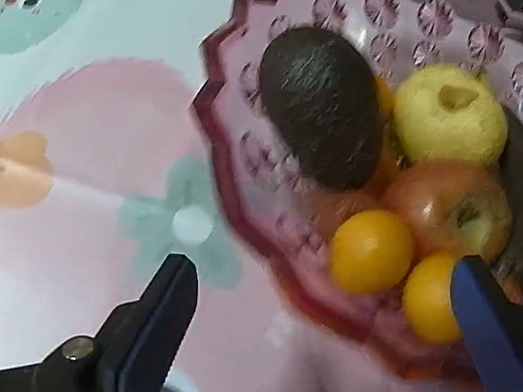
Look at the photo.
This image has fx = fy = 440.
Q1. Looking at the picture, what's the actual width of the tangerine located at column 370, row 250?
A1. about 3.3 cm

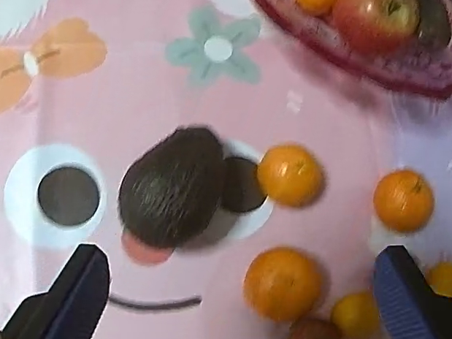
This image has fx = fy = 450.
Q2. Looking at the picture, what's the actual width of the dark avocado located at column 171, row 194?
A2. about 7.1 cm

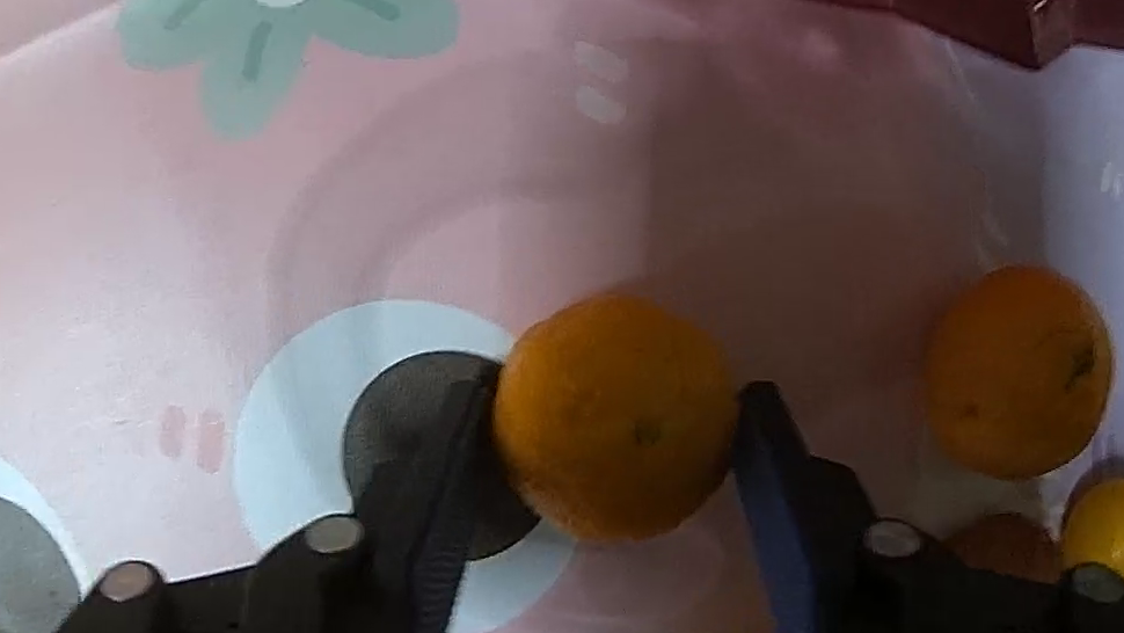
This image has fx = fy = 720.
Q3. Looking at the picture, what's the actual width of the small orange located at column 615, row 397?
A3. about 3.8 cm

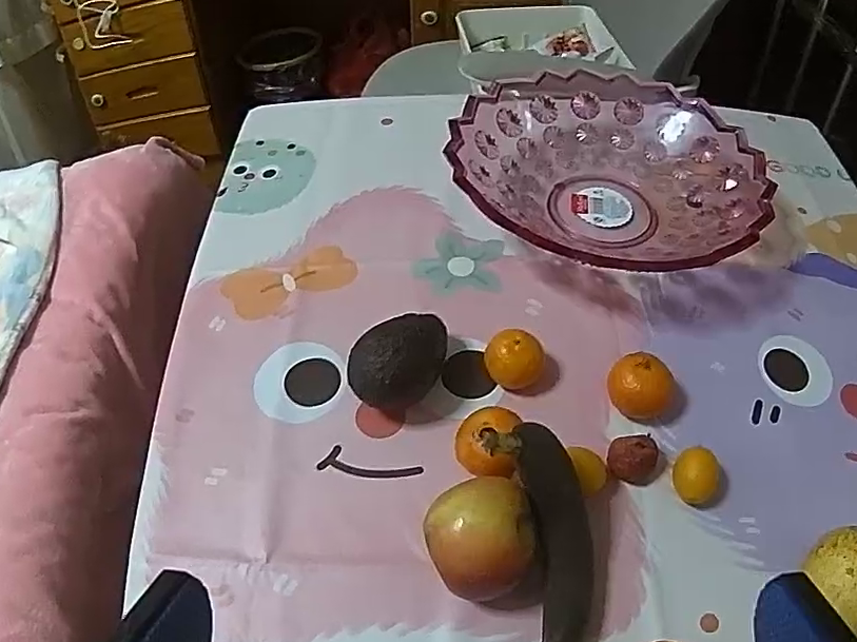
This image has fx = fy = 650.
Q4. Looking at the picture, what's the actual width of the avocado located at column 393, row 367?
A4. about 7.5 cm

